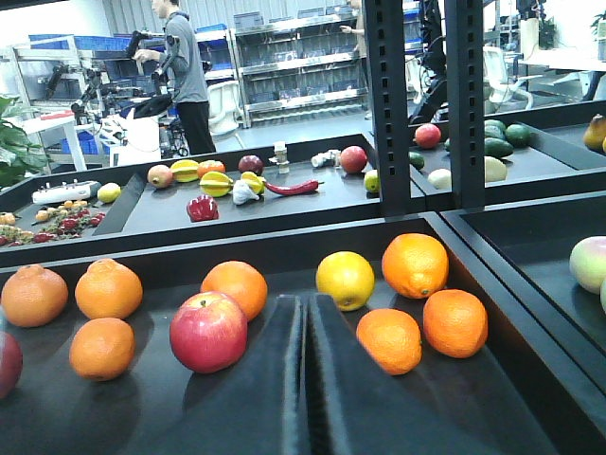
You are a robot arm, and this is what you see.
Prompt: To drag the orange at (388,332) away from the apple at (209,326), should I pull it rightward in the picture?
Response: yes

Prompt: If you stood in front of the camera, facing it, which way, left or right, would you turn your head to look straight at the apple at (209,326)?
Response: right

